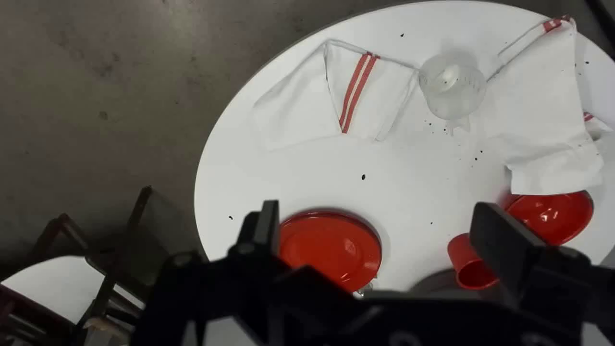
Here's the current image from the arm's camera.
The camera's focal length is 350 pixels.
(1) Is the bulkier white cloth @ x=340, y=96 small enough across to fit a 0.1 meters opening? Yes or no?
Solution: No.
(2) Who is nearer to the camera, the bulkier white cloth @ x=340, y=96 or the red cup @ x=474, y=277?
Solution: bulkier white cloth
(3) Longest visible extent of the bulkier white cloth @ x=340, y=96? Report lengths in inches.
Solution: 10.3
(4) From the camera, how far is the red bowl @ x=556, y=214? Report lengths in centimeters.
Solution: 67.0
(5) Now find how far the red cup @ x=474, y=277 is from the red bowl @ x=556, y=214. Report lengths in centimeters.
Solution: 19.5
